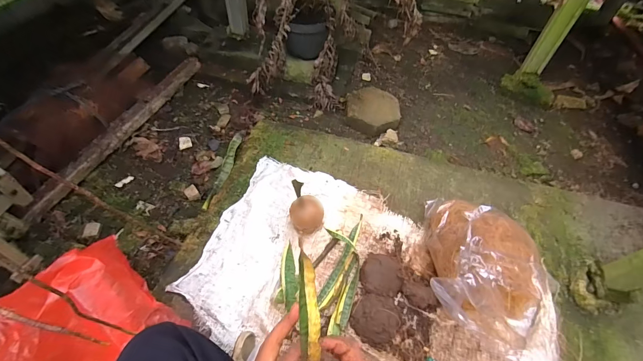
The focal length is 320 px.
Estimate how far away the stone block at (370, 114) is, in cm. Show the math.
Opposite edges: (346, 111), (400, 111)
Actual size ≈ 20.2 cm
Size in pixels = 400 - 346 = 54 px
Depth = focal length * actual size / size in pixels = 320 * 20.2 / 54 = 119.7 cm
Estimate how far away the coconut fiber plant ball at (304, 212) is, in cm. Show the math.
Opposite edges: (306, 195), (306, 235)
Actual size ≈ 10.8 cm
Size in pixels = 235 - 195 = 40 px
Depth = focal length * actual size / size in pixels = 320 * 10.8 / 40 = 86.4 cm
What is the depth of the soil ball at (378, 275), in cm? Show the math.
Opposite edges: (381, 254), (382, 296)
Actual size ≈ 10.2 cm
Size in pixels = sqrt((382 - 381)^2 + (296 - 254)^2) = 42 px
Depth = focal length * actual size / size in pixels = 320 * 10.2 / 42 = 77.7 cm
